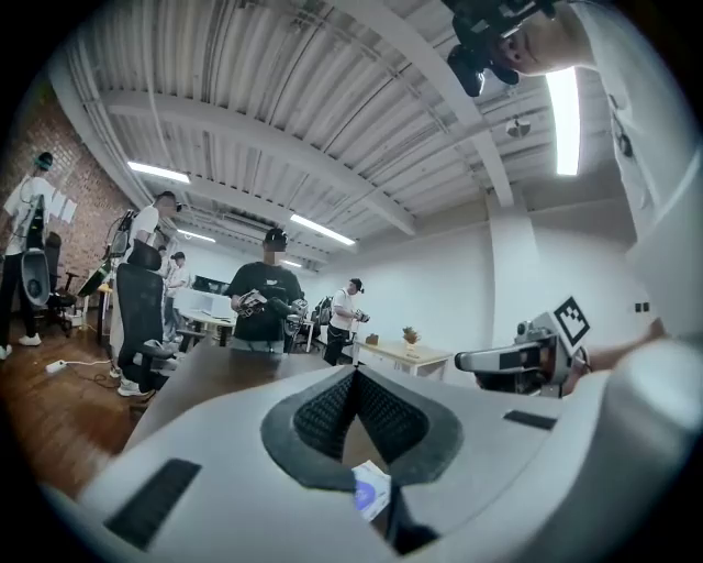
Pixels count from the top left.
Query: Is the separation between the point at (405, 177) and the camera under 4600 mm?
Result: yes
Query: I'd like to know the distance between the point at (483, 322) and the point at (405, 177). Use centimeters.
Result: 222.2 cm
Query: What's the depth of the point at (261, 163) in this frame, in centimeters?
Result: That's 200.5 cm.
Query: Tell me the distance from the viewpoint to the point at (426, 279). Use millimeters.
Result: Roughly 2613 mm from the viewpoint.
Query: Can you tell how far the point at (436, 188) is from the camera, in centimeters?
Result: 210.4 cm.
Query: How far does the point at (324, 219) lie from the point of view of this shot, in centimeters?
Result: 341.4 cm from the camera.
